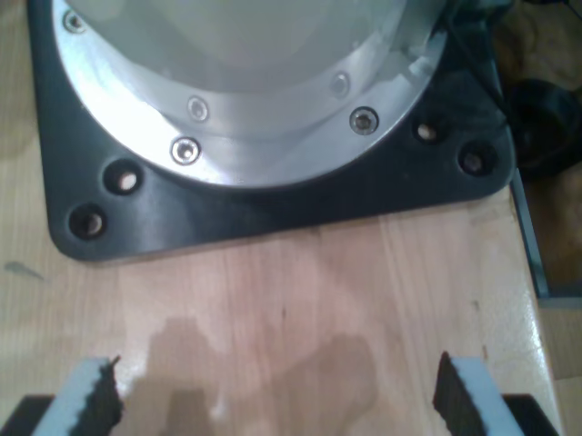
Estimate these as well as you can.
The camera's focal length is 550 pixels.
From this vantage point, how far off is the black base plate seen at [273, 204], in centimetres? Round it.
roughly 16 centimetres
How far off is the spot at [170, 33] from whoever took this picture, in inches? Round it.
roughly 3 inches
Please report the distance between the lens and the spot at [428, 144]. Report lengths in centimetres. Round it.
roughly 17 centimetres
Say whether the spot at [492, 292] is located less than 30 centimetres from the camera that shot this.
yes
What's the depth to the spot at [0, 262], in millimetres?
roughly 174 millimetres
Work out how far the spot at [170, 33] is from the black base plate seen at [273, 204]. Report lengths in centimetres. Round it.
roughly 8 centimetres
